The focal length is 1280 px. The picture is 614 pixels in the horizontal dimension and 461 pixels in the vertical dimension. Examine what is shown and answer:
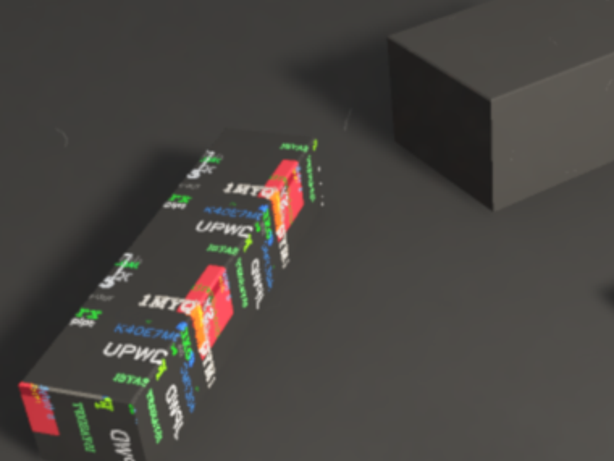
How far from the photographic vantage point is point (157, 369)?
464mm

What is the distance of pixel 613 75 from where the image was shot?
1.938ft

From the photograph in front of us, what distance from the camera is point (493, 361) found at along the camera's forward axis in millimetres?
504

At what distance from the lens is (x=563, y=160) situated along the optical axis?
0.60 m

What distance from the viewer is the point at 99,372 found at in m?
0.46

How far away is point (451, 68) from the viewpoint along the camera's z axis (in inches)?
23.10

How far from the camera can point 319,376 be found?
0.51 m

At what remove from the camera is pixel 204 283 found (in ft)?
1.65

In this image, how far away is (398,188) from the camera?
618 mm
